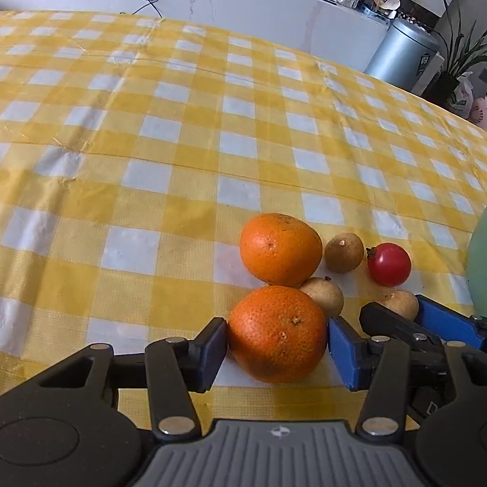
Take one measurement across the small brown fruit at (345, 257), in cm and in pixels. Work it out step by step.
Real size: about 2.4 cm
Edge pixels: (336, 235), (351, 270)
Apparent size = sqrt((351 - 336)^2 + (270 - 235)^2) = 38 px
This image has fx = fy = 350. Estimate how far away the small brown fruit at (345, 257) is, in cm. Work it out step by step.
Depth = focal length * real size / apparent size = 350 * 2.4 / 38 = 22.1 cm
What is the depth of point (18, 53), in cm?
24.6
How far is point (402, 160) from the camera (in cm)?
35.4
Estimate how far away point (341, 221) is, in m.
0.254
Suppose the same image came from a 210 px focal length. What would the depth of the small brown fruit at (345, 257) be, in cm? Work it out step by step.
Depth = focal length * real size / apparent size = 210 * 2.4 / 38 = 13.3 cm
